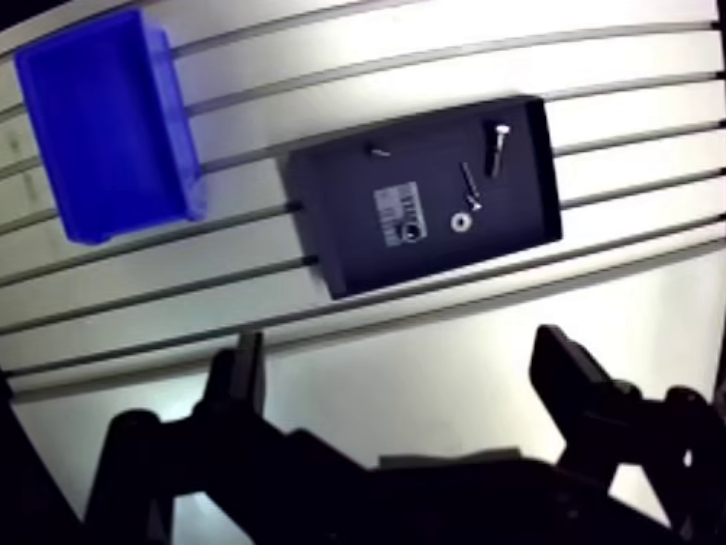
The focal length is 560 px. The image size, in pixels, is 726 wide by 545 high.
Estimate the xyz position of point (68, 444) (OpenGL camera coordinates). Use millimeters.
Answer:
(-314, -188, -520)

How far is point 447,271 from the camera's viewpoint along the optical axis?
0.50m

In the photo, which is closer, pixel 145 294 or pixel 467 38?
pixel 467 38

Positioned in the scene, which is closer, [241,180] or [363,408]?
[241,180]

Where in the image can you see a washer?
(460, 222)

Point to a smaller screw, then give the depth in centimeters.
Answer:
[470, 181], 45.8 centimeters

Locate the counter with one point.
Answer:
[489,363]

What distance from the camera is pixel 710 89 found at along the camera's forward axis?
0.45 m

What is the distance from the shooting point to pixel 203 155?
0.44m

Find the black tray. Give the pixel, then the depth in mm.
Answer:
[335, 218], 461 mm

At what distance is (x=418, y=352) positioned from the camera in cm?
51.8

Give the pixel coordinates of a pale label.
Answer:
(396, 205)

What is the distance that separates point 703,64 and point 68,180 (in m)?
0.58

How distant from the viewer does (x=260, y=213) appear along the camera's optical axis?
46.7 cm

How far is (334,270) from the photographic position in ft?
1.49

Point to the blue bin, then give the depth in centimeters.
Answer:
[97, 129], 41.3 centimeters

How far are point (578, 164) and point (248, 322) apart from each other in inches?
13.14

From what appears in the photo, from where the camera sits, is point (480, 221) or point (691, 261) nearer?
point (480, 221)

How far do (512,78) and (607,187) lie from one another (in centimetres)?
13.9

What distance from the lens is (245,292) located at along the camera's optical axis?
0.49 m

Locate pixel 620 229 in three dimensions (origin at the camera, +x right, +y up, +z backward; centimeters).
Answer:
(25.2, 4.1, -50.0)

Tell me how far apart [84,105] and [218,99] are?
114mm

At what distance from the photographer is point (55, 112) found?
367 millimetres
